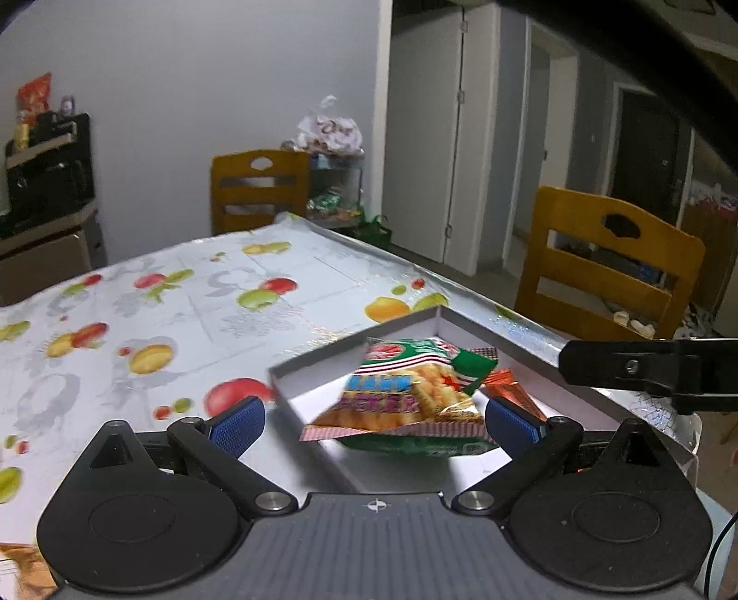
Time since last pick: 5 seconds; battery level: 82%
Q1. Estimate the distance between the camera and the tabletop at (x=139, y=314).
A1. approximately 0.39 m

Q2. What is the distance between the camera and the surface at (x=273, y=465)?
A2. approximately 0.22 m

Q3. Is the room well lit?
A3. Yes, fairly evenly lit

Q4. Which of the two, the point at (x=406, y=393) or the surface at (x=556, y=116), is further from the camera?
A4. the surface at (x=556, y=116)

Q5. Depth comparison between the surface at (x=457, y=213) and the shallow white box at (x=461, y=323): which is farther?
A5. the surface at (x=457, y=213)

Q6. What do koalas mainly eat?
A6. Eucalyptus leaves

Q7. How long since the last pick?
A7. It has been 5 seconds since the last pick.

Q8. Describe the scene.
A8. A gripper reaches over a table covered with a fruit-patterned cloth, where a shallow open box holds colorful snack packets. Wooden chairs stand around the table, with grey walls and doorways behind them.

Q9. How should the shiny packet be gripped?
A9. Gently, to avoid crushing or tearing it

